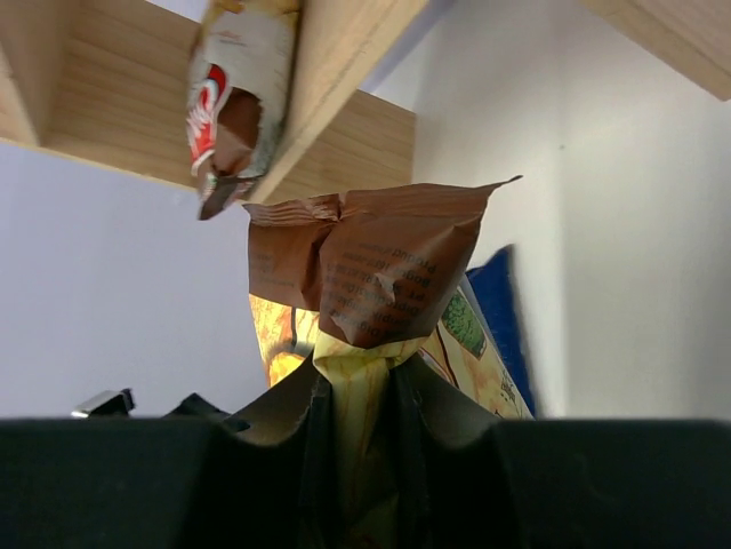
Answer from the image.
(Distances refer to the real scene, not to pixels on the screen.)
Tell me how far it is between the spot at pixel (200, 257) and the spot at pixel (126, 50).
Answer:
48.5 cm.
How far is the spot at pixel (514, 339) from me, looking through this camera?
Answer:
38.5 cm.
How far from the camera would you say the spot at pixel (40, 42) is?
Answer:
35.6 cm.
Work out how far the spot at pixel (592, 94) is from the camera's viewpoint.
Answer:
37.4 cm.
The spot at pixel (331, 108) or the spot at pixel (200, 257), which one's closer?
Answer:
The spot at pixel (331, 108).
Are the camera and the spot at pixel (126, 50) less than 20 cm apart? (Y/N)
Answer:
N.
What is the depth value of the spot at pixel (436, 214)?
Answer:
10.3 cm.
